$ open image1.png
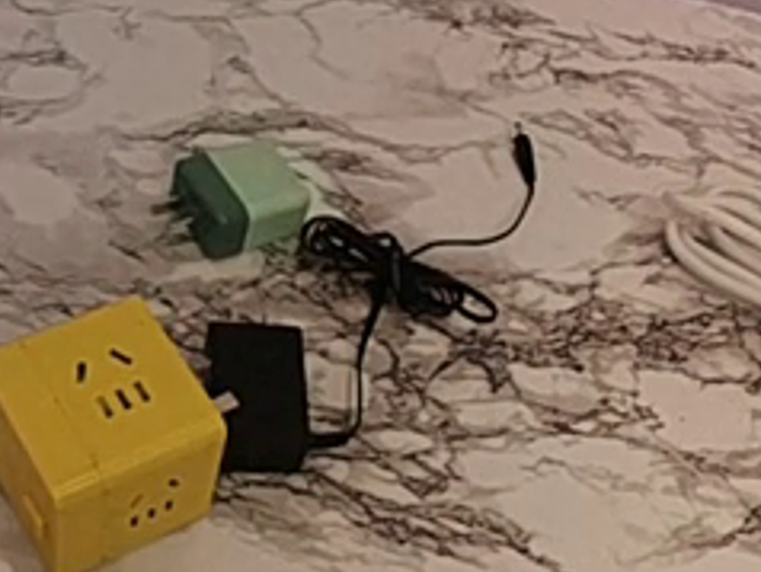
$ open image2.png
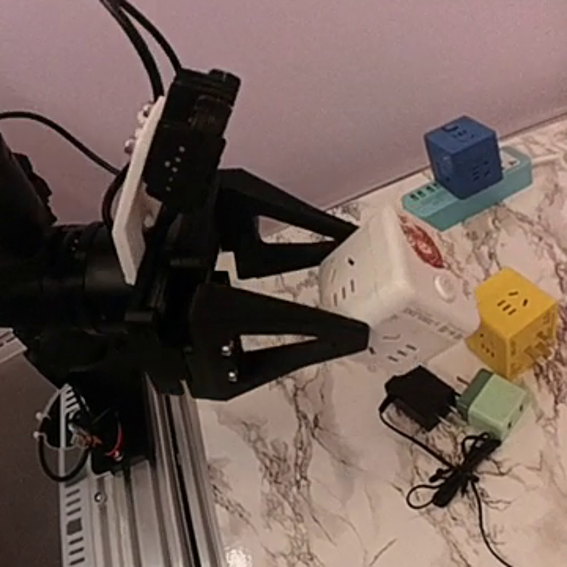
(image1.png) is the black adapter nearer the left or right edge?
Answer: left
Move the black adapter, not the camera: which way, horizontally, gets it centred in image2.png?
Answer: left
